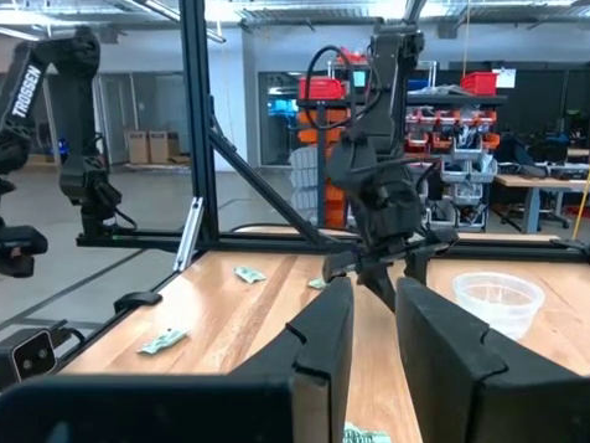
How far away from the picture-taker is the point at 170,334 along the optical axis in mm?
504

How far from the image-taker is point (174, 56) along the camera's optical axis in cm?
538.6

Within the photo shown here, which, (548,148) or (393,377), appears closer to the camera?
(393,377)

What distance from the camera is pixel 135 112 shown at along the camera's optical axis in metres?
5.568

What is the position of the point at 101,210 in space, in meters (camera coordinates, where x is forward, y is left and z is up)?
(0.850, 0.391, 0.022)

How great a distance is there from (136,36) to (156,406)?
20.506ft

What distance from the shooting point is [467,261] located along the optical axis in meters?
0.713

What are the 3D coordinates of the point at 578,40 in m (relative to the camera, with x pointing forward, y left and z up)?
(4.575, -3.482, 2.231)

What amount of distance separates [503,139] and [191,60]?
2.134m

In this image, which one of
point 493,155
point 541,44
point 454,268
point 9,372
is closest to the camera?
point 9,372

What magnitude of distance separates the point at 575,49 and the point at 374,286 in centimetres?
575.2

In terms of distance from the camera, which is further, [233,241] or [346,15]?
[346,15]

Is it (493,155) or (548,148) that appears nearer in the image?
(493,155)

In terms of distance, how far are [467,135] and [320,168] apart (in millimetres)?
970

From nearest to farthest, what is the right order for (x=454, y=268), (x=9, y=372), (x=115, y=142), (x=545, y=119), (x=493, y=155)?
(x=9, y=372) < (x=454, y=268) < (x=493, y=155) < (x=545, y=119) < (x=115, y=142)

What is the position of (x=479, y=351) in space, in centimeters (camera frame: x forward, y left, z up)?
(6.2, -3.0, -2.1)

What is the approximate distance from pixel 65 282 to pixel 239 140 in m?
3.065

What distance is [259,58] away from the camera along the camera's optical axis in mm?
5413

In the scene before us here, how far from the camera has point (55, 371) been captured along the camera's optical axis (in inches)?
17.24

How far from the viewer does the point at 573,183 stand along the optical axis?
2008mm

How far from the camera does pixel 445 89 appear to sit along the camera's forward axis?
2.268 m

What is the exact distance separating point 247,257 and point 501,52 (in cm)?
528.0

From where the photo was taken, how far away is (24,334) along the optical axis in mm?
413
